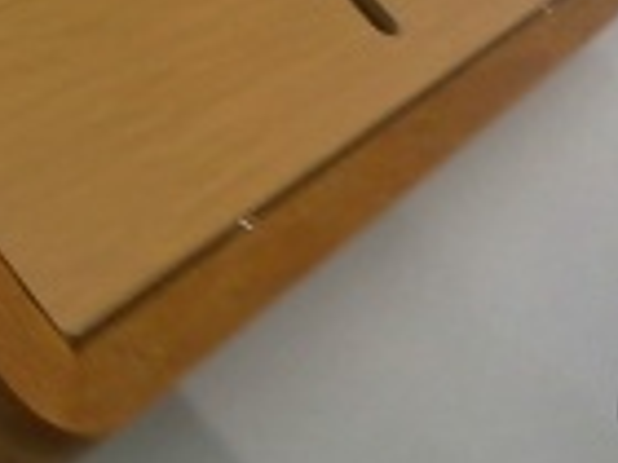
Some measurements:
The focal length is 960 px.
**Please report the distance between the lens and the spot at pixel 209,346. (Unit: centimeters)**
11.6 centimeters

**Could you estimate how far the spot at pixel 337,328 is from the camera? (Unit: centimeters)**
15.4 centimeters

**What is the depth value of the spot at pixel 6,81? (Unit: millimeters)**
117 millimeters

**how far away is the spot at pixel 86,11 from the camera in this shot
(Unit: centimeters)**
12.8 centimeters

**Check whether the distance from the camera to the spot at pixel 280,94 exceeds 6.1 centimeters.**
yes

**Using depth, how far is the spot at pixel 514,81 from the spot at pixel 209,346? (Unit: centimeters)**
7.8 centimeters

